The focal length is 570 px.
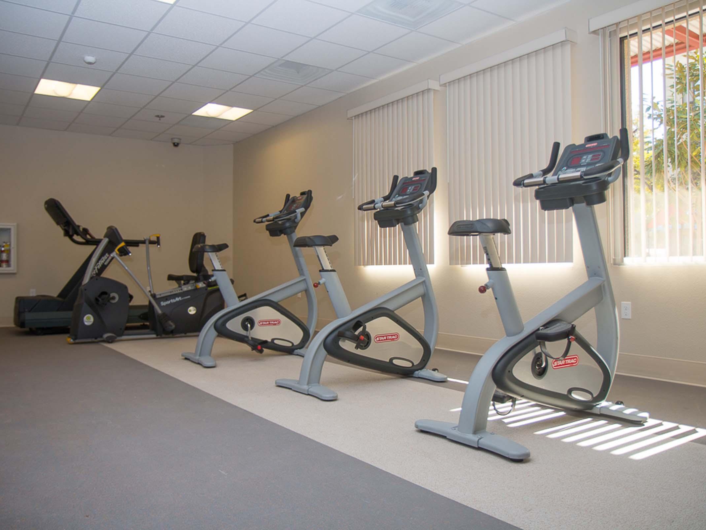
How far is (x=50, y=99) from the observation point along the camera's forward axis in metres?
6.70

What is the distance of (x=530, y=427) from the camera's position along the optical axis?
2.72 meters

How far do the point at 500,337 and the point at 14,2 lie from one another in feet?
15.1

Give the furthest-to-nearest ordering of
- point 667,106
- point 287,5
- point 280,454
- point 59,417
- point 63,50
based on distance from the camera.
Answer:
point 63,50 > point 287,5 > point 667,106 > point 59,417 > point 280,454

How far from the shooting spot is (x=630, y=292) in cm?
392

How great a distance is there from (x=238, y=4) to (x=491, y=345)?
345 centimetres

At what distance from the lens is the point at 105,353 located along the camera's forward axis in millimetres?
5288

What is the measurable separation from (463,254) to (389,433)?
2729mm

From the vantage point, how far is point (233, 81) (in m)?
6.10

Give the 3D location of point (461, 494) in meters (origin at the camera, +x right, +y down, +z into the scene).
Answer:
(0.37, 0.79, 1.93)

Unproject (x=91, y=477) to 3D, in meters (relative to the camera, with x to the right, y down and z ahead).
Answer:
(-0.97, 0.79, 2.13)

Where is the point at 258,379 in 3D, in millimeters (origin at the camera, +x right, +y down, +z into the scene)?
(-667, 810, 4034)

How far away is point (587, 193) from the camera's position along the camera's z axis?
2.54 metres

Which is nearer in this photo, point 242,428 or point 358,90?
point 242,428

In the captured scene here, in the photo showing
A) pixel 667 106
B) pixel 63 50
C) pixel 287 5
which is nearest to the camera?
pixel 667 106

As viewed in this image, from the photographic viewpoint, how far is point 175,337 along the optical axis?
655 centimetres

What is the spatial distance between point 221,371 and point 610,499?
3.12 meters

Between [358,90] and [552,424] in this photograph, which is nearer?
[552,424]

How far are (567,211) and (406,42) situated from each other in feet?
7.04

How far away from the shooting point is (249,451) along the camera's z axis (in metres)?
2.42

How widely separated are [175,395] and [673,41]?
394cm

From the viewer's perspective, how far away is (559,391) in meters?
2.68

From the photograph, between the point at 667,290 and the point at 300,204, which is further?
the point at 300,204
